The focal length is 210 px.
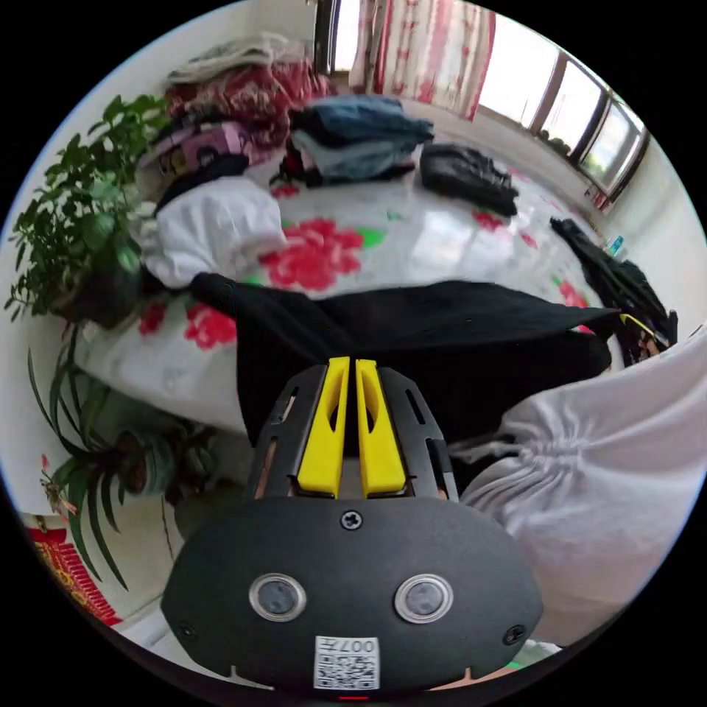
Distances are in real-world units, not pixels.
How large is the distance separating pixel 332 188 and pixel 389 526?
2.517 ft

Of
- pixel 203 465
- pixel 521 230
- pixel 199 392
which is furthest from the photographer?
pixel 203 465

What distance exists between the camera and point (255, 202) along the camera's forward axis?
13.35 inches

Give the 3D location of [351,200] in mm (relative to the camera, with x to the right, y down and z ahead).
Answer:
(-19, -469, 509)

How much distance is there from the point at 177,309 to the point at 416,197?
0.762 meters

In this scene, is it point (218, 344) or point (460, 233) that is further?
point (460, 233)

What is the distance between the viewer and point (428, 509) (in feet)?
0.158

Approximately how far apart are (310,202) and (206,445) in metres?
1.324

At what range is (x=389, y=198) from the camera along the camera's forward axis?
0.533 meters

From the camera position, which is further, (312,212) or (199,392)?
(312,212)

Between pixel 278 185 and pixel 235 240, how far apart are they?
43.4cm

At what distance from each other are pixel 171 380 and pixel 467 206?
3.312 ft

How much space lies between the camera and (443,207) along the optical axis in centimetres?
55.2

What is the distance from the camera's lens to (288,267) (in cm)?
40.3

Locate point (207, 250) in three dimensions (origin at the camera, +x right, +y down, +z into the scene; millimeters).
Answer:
(-289, -208, 303)

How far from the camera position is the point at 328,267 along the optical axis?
0.409 metres

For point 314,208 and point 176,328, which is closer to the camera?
point 176,328

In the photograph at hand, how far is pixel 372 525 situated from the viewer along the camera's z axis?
0.148ft

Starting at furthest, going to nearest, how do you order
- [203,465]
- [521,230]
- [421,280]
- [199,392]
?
[203,465], [521,230], [421,280], [199,392]

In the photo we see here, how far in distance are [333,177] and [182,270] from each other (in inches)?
21.07

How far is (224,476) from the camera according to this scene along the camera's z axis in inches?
38.23

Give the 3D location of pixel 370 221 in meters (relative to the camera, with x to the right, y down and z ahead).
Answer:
(0.032, -0.364, 0.477)

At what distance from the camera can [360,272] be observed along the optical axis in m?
0.411
